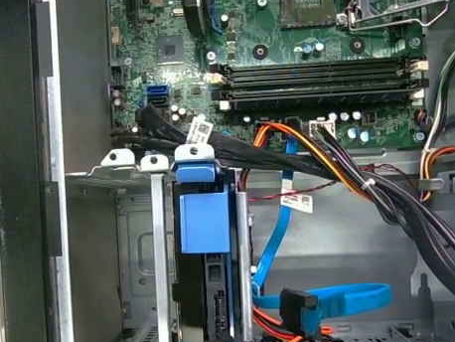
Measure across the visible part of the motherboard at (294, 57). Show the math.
Real span ≈ 24.0 cm
Edge pixels: (111, 57), (422, 57)
Span in pixels = 422 − 111 = 311 px
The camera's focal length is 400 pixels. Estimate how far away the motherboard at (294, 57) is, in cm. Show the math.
Depth = focal length × real span ÷ span in pixels = 400 × 24.0 ÷ 311 = 30.9 cm
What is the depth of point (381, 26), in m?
0.30
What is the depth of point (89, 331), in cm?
23.8
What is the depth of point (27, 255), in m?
0.16
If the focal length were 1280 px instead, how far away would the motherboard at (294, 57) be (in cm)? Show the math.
Depth = focal length × real span ÷ span in pixels = 1280 × 24.0 ÷ 311 = 98.8 cm
